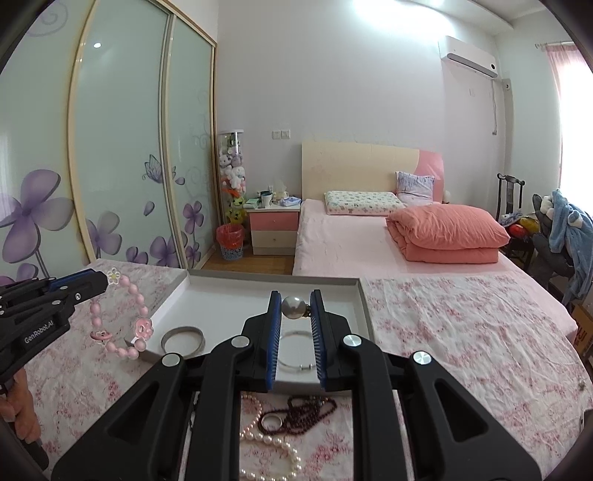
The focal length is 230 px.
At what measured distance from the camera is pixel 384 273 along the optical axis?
1.012m

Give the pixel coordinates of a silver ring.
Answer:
(271, 419)

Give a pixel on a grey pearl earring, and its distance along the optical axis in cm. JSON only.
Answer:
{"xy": [292, 306], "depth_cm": 12.0}

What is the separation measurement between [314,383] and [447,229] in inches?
44.01

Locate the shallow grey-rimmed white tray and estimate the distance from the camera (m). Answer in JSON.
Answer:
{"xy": [362, 307], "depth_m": 0.329}

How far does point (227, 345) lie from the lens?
2.81 inches

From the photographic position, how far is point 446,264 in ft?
3.422

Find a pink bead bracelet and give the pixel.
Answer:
[118, 318]

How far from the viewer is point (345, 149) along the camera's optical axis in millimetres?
2002

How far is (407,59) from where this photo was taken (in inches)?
63.15

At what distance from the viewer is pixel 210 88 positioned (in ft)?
5.933

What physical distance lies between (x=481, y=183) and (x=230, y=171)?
9.344ft

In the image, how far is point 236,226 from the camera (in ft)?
6.901

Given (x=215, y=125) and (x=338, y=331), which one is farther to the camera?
(x=215, y=125)

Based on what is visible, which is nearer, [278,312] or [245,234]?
[278,312]

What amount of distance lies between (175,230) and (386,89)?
2.305 meters

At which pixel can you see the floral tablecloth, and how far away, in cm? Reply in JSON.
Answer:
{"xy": [463, 326], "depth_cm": 27.9}

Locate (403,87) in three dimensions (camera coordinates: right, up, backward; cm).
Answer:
(109.0, 155.3, -174.9)

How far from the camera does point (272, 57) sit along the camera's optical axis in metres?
1.733

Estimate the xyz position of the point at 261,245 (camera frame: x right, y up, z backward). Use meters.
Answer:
(-0.319, -0.051, -2.104)

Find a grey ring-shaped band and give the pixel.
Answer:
(183,338)

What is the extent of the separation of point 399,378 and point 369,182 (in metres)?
2.211

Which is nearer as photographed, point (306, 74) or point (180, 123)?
point (180, 123)
